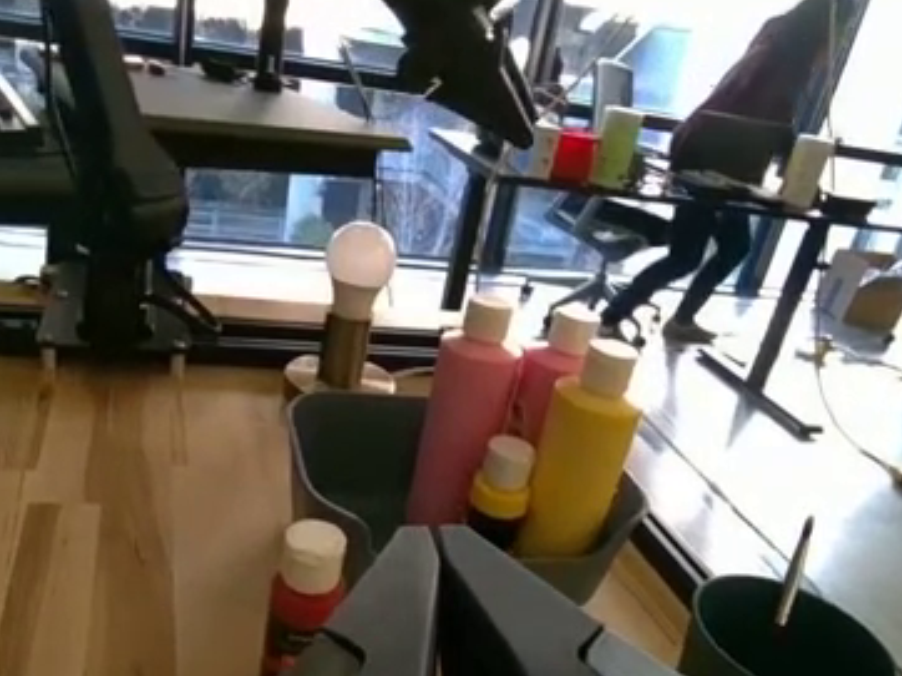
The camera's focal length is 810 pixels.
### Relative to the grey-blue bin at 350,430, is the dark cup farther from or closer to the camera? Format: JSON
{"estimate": "closer"}

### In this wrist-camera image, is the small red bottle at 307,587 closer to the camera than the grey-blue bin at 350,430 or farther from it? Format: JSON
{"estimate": "closer"}

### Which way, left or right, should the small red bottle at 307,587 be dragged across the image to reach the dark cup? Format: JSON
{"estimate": "right"}

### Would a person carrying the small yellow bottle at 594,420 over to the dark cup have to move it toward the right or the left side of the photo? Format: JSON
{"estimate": "right"}

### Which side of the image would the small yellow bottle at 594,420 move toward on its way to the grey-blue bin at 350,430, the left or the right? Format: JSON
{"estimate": "left"}

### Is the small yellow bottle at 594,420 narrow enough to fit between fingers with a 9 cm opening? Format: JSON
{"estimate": true}

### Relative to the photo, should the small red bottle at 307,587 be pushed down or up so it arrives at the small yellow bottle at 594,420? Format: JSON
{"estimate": "up"}

